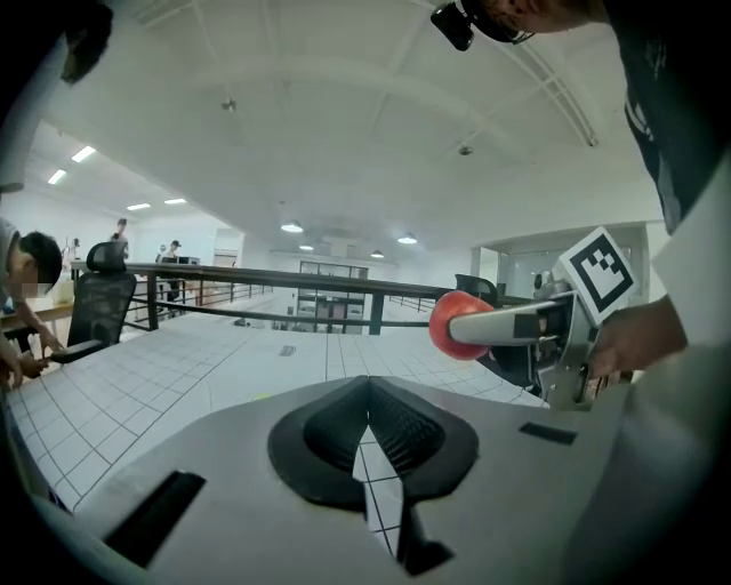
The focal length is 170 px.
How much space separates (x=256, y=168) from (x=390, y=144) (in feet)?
9.77

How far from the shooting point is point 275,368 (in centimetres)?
41.4

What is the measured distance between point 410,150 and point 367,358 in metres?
3.62

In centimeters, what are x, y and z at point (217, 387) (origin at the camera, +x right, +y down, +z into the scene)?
(-32.9, 21.2, 27.7)

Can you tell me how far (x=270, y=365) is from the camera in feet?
1.40

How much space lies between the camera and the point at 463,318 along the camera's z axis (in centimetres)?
18.0

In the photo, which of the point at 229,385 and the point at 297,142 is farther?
the point at 297,142

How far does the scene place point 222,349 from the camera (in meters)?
0.45

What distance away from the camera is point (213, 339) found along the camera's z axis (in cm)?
48.9

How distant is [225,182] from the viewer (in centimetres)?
256.8

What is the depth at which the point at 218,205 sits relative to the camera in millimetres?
2683

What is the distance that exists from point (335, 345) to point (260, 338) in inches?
11.50

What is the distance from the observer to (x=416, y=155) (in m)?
2.75

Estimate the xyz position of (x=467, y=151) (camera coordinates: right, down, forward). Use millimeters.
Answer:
(1404, -1980, 1837)

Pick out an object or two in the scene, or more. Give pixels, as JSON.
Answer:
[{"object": "apple", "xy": [442, 317]}]

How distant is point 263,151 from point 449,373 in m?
4.49

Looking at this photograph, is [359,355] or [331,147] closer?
[359,355]

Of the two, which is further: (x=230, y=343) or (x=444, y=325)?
(x=230, y=343)
